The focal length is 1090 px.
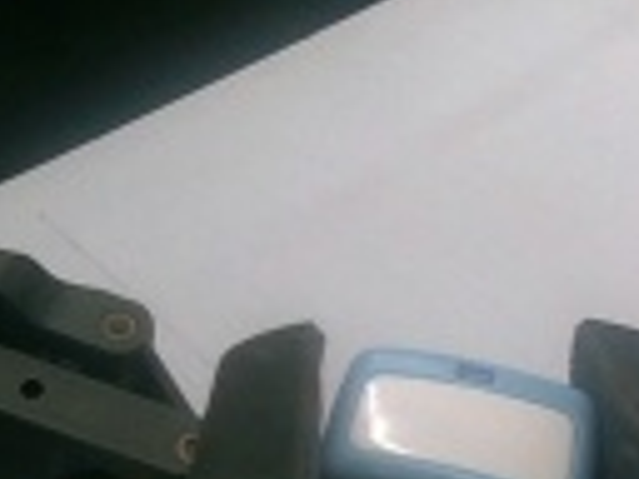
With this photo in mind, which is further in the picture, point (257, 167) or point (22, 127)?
point (22, 127)

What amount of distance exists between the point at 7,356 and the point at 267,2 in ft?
2.29

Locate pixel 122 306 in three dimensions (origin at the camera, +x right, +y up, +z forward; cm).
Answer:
(-2.8, -1.0, 15.7)

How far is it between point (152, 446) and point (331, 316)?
213 millimetres

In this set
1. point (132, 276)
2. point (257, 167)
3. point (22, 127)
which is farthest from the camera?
point (22, 127)

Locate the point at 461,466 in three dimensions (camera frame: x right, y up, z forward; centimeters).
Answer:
(1.0, -1.6, 7.5)

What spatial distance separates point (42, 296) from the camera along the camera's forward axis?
155 millimetres

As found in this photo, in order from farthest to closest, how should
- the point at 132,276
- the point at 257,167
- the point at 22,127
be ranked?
the point at 22,127, the point at 257,167, the point at 132,276

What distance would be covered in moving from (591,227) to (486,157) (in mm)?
69

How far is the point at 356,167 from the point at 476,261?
0.306ft

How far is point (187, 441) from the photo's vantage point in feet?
0.47

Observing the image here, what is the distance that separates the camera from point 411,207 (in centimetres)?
40.0

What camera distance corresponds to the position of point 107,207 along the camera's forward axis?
0.46 meters

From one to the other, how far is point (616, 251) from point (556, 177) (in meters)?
0.06

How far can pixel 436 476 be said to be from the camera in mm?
74

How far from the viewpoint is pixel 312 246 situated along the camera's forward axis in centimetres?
39.2

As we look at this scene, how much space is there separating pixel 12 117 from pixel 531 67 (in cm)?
36.3

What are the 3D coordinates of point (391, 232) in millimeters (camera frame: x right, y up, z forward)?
(26, 2, 388)

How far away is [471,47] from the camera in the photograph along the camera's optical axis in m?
0.51

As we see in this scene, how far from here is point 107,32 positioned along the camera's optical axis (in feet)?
2.43

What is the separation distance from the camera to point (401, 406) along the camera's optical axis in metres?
0.08
